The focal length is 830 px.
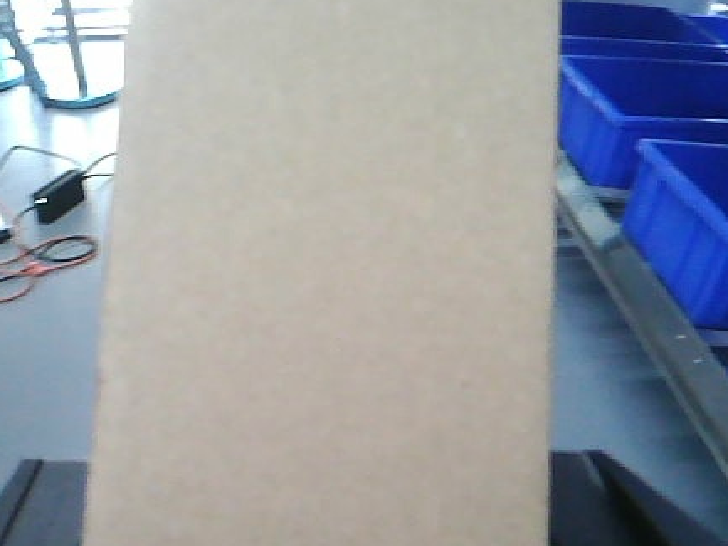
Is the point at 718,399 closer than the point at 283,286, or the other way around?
the point at 283,286

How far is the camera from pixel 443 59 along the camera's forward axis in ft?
0.28

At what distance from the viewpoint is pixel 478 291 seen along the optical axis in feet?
0.27

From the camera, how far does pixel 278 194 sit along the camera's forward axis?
0.269 ft

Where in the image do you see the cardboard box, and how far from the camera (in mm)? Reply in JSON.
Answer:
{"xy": [328, 244], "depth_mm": 81}

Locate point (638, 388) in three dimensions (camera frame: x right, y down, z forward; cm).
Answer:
(54.1, 23.1, 170.0)

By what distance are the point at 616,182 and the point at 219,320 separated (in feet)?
5.02

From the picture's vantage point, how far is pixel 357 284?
81 millimetres

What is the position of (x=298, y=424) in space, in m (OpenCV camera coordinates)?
(-0.006, 0.014, 0.078)

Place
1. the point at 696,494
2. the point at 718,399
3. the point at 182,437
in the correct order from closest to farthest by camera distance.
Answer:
1. the point at 182,437
2. the point at 718,399
3. the point at 696,494

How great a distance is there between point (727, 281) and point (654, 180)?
22.0 cm

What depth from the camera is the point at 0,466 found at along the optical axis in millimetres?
1505

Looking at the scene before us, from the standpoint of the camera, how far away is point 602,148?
1532 millimetres

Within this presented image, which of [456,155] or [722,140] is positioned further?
[722,140]

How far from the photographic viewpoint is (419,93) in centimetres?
8.5

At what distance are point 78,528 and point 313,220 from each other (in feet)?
0.16

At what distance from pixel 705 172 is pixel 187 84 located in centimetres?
146.7

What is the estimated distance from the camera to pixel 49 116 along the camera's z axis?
9.879ft
